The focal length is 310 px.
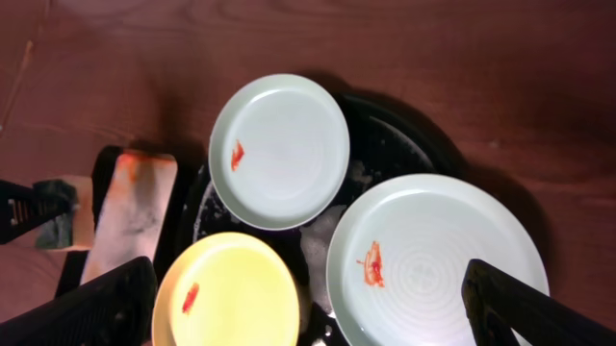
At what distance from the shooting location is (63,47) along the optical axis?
0.725m

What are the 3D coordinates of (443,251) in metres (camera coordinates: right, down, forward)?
(0.129, 0.075, 0.290)

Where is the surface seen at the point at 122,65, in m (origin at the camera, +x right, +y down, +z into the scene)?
(-0.356, -0.206, 0.604)

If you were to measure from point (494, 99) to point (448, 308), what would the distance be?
209 millimetres

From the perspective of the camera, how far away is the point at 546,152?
0.284m

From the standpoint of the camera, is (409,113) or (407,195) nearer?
(407,195)

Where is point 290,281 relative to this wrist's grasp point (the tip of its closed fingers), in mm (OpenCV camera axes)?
(-16, 84, 243)

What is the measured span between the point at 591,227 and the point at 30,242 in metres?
0.852

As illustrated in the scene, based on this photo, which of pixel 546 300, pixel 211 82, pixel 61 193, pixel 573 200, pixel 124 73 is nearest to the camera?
pixel 546 300

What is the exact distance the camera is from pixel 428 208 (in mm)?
300

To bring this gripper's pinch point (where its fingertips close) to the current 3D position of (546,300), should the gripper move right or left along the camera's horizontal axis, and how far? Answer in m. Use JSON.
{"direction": "right", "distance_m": 0.052}

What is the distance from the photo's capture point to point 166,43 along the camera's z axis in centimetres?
56.2

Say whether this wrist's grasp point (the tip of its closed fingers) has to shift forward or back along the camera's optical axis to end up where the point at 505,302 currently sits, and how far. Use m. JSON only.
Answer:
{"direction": "back", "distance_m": 0.024}

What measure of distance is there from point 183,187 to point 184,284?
12.7 cm

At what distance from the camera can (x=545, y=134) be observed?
28.8 centimetres

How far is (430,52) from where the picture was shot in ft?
1.156

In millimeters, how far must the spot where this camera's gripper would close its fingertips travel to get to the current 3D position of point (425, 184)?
234

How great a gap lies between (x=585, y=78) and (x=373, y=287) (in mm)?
279

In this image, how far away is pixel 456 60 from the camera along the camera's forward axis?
0.338 metres

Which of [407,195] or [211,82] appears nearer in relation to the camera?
[407,195]

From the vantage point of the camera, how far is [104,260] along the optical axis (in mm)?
485

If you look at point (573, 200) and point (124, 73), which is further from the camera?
point (124, 73)

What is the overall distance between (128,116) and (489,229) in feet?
1.902

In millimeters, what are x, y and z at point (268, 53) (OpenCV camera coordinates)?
(-54, -172, 454)

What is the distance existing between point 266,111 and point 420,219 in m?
0.225

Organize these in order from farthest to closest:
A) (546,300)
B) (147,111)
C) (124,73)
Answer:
(124,73) > (147,111) > (546,300)

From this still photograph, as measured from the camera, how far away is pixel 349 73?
38.9 centimetres
